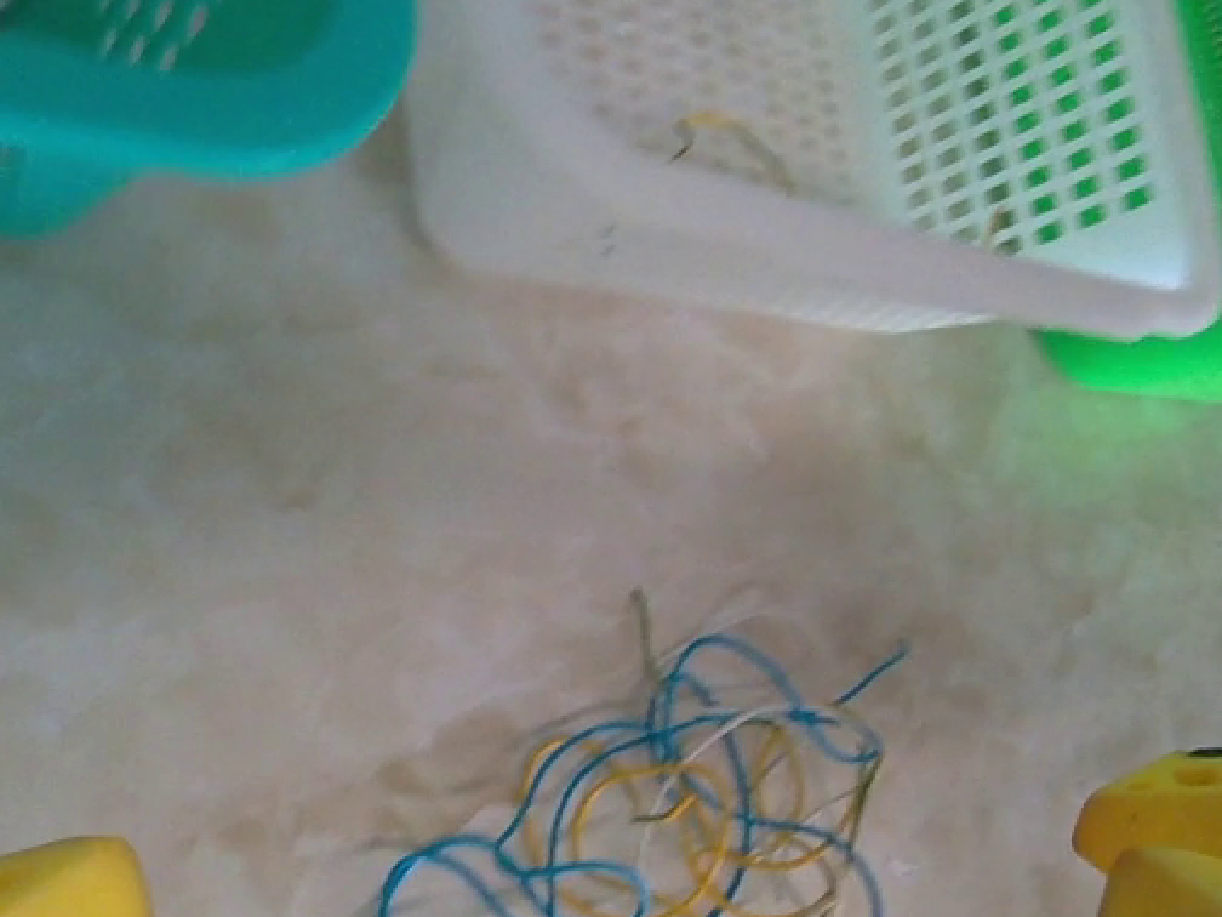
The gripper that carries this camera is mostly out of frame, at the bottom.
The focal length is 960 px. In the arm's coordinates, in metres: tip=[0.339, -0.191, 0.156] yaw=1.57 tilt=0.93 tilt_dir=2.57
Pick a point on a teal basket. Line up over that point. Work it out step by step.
Teal basket: pixel (8, 105)
Going straight down, the gripper lands at: (237, 854)
Gap right in the image ≈ -0.063 m
Gap up in the image ≈ 0.085 m
Image right, in the arm's axes = (cos(yaw), sin(yaw)) = (cos(1.57), sin(1.57)) = (0.001, 1.000)
Image up, in the arm's axes = (-sin(yaw), cos(yaw)) = (-1.000, 0.001)
Move = gap right · image right + gap up · image up = -0.063 · (0.001, 1.000) + 0.085 · (-1.000, 0.001) = (-0.085, -0.063) m
New position = tip + move = (0.339, -0.191) + (-0.085, -0.063) = (0.254, -0.254) m
Length of the move = √((-0.085)² + (-0.063)²) = 0.106 m
Lined up to begin with (within 0.02 m)? 0.106 ≥ 0.02, so no
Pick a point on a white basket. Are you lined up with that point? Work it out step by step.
White basket: pixel (951, 137)
Going straight down, the gripper lands at: (237, 854)
Gap right in the image ≈ 0.210 m
Gap up in the image ≈ 0.248 m
Image right, in the arm's axes = (cos(yaw), sin(yaw)) = (cos(1.57), sin(1.57)) = (0.001, 1.000)
Image up, in the arm's axes = (-sin(yaw), cos(yaw)) = (-1.000, 0.001)
Move = gap right · image right + gap up · image up = 0.210 · (0.001, 1.000) + 0.248 · (-1.000, 0.001) = (-0.248, 0.210) m
New position = tip + move = (0.339, -0.191) + (-0.248, 0.210) = (0.091, 0.019) m
Length of the move = √((-0.248)² + 0.210²) = 0.325 m
Lined up (within 0.02 m)? 0.325 ≥ 0.02, so no
